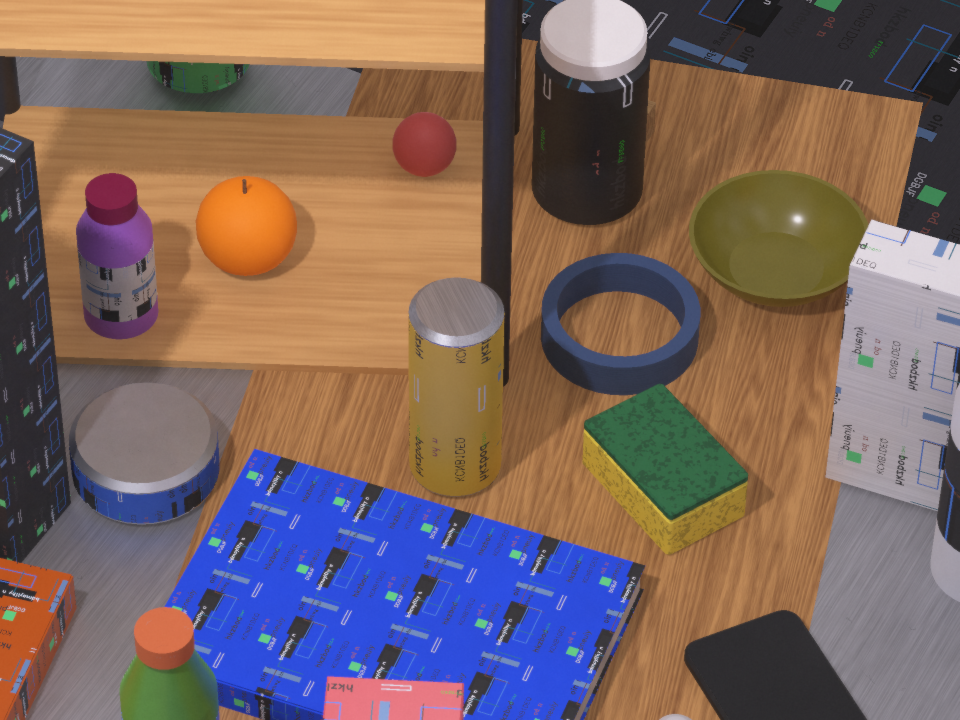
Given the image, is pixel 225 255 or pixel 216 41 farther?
pixel 225 255

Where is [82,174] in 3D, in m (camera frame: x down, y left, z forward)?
(-0.115, 0.246, 2.383)

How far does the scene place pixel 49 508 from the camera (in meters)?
2.183

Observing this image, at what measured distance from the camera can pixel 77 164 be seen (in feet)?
7.838

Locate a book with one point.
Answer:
[395,599]

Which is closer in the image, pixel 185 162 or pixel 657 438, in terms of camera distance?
pixel 657 438

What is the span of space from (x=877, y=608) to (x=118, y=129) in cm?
58.7

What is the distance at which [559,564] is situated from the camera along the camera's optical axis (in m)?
2.152

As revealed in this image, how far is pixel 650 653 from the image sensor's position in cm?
213.7

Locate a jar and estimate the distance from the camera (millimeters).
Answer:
(590, 111), 2287 millimeters

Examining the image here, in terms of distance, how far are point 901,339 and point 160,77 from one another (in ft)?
1.842

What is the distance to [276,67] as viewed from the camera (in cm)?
246.0

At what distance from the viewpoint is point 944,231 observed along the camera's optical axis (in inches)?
136.08

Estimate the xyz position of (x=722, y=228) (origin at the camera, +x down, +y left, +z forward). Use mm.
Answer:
(-80, -148, 2347)

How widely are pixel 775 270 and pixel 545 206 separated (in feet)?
0.483

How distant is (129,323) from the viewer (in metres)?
2.280

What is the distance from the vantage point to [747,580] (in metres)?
2.174

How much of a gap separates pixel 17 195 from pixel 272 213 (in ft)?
1.016
